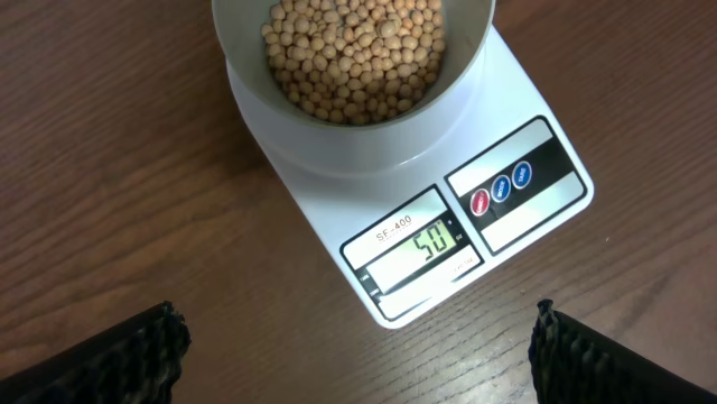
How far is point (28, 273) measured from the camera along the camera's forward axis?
243 millimetres

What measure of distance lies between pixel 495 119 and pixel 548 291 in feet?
0.367

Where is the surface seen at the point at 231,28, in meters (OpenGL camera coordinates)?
(-0.057, 0.076, -0.159)

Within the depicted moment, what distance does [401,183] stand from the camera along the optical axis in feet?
0.685

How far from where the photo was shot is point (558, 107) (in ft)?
0.749

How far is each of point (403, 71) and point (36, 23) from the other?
25.8 cm

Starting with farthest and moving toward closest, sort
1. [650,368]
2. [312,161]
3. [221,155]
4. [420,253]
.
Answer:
[221,155] > [420,253] > [312,161] > [650,368]

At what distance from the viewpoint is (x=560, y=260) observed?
0.226 meters

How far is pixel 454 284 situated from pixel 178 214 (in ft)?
0.594

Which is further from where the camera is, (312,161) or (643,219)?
(643,219)

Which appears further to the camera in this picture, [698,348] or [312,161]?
[698,348]

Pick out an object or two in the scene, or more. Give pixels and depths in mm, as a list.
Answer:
- scale (527, 219): 212 mm
- bowl (335, 141): 179 mm

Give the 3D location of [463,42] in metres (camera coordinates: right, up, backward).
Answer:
(0.048, 0.075, -0.170)

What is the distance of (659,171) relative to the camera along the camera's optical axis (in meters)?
0.225

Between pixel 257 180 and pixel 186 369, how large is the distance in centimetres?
13.2

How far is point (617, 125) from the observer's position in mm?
226

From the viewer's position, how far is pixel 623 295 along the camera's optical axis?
224mm

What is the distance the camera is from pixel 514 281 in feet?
0.746
